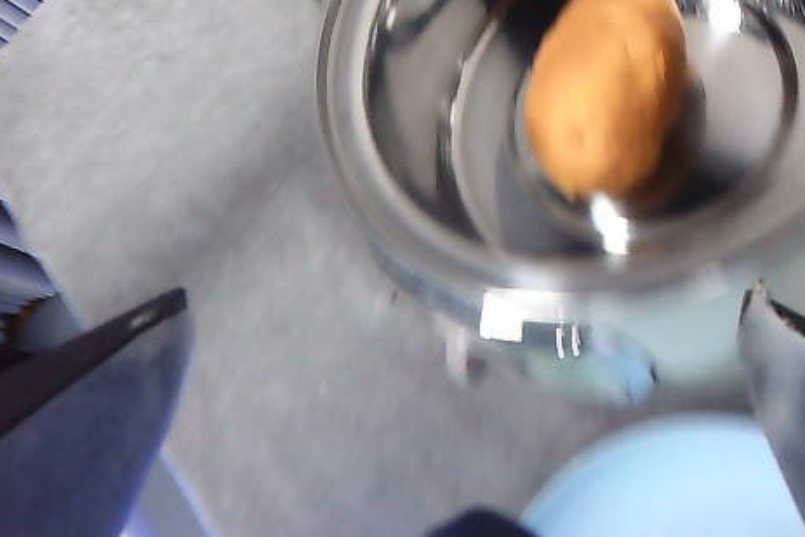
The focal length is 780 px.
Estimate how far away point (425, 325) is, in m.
0.411
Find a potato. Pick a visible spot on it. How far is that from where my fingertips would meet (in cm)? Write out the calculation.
Where the fingertips would meet: pixel (468, 310), depth ≈ 13.4 cm
Potato: pixel (604, 86), depth ≈ 30.4 cm
Ahead = object depth - fingertip depth = 30.4 - 13.4 = 17.0 cm
Right of the fingertips ≈ 5.2 cm
Down from the fingertips ≈ -5.4 cm
Total distance = √(ahead² + right² + down²) = √(17.0² + 5.2² + (-5.4)²) = 18.6 cm
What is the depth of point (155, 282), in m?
0.503
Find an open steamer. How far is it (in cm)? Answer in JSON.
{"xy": [423, 249], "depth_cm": 27.4}
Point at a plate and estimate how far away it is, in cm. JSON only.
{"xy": [682, 510], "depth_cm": 32.0}
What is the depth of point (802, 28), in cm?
33.6
